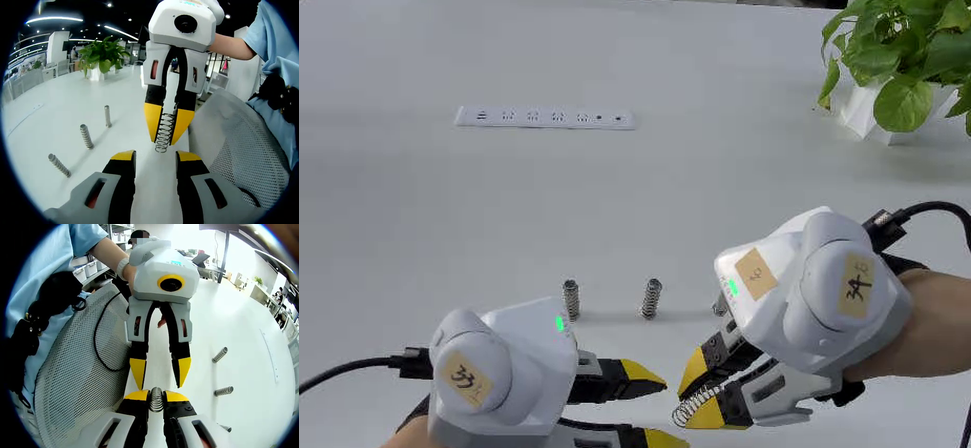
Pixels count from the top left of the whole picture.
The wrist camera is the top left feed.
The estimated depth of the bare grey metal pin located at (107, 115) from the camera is 219 mm.
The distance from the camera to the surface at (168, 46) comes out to 106 mm.
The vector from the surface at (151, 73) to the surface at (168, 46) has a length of 43 mm.
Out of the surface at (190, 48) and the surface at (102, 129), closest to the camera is the surface at (190, 48).
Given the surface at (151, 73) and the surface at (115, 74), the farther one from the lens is the surface at (115, 74).
